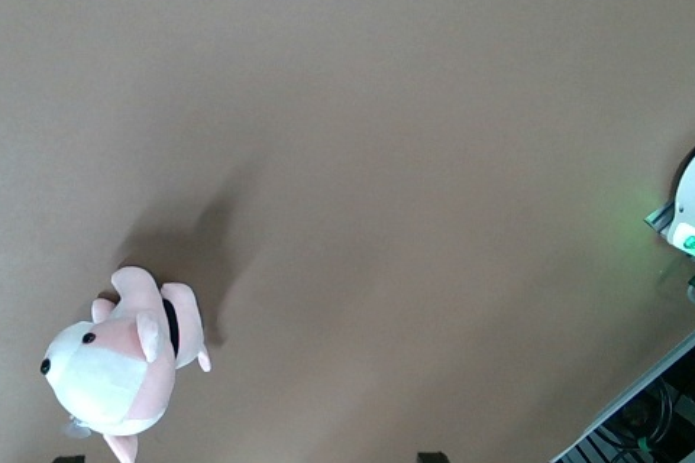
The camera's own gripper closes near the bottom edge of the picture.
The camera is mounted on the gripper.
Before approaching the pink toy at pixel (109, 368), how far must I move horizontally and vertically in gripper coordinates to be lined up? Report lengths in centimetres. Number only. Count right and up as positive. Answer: -13.4, -6.5
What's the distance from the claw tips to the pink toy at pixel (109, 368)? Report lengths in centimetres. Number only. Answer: 32.8
